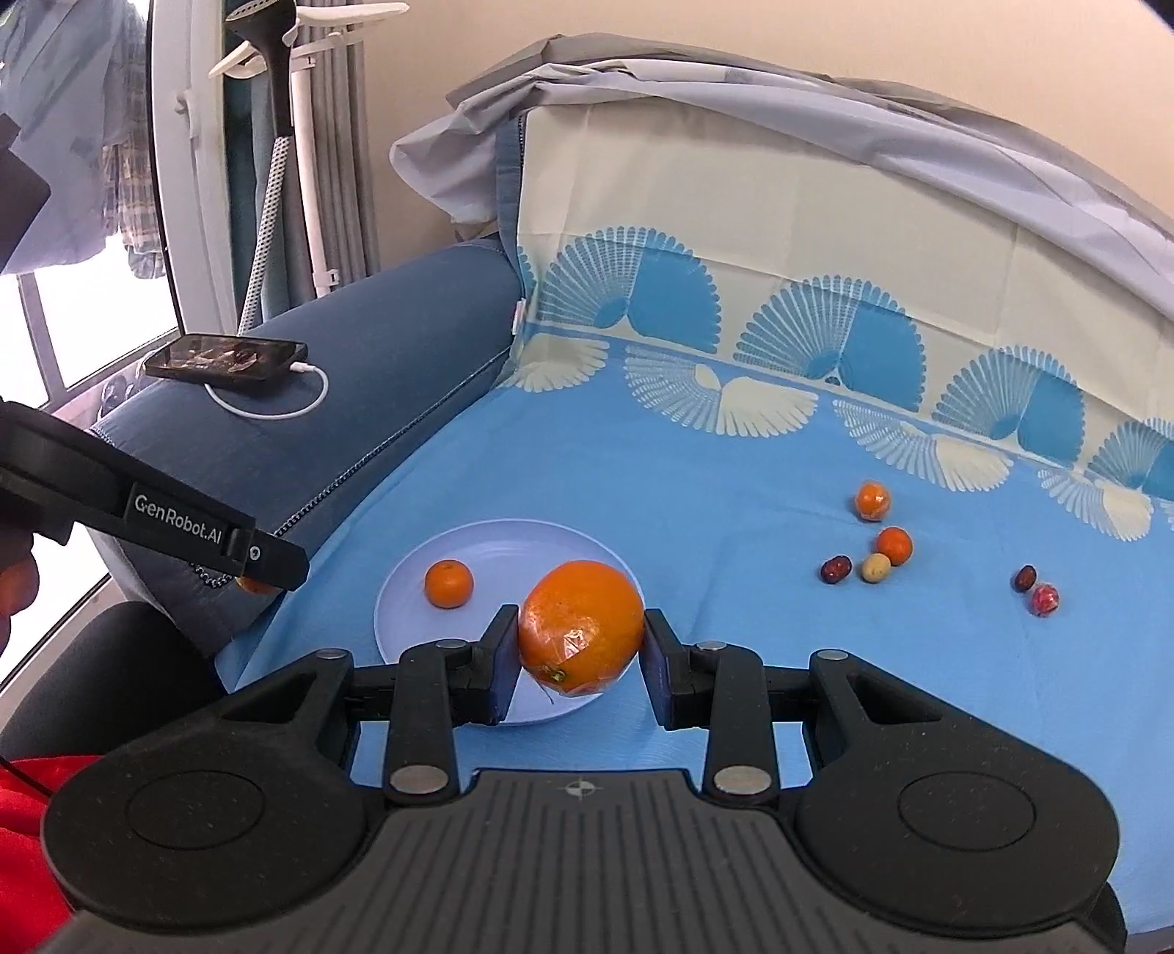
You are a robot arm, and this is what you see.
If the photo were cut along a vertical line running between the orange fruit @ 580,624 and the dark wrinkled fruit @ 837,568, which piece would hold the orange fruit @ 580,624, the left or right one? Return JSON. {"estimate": "left"}
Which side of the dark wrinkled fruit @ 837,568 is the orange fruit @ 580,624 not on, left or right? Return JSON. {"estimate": "right"}
